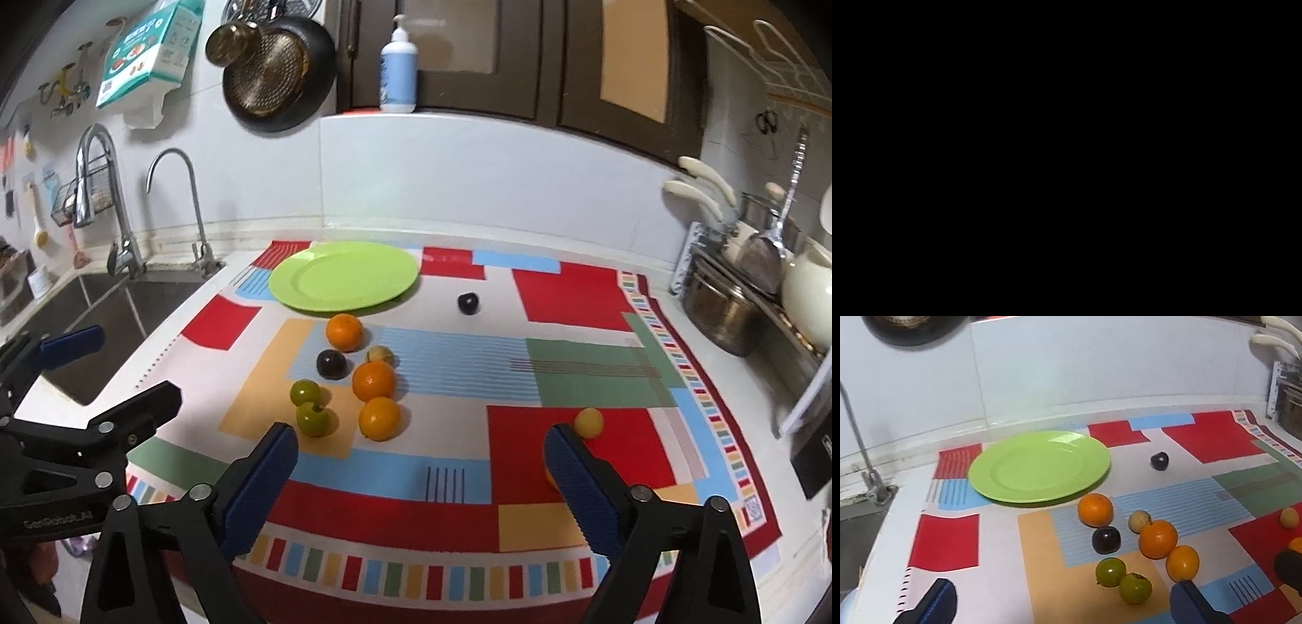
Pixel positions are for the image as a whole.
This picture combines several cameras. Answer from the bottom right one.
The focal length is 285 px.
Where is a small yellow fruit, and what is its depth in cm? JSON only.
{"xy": [1139, 521], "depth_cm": 30.5}
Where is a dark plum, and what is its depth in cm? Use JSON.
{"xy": [1106, 540], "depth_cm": 28.6}
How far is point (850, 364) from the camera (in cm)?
37.8
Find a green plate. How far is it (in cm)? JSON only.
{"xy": [1039, 466], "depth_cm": 45.1}
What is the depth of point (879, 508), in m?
0.44
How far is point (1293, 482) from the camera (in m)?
0.37
